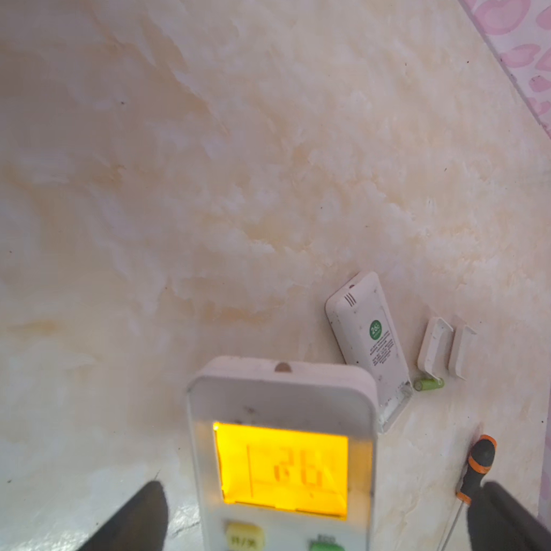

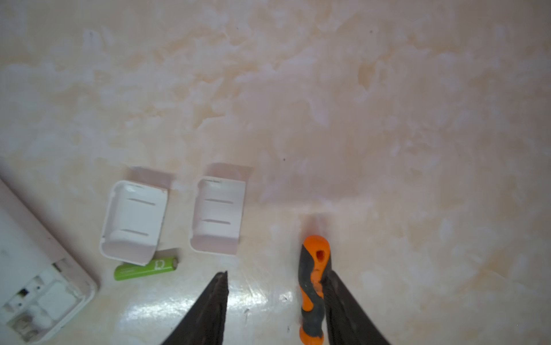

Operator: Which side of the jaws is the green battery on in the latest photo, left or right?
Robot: left
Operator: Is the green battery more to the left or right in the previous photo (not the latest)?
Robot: right
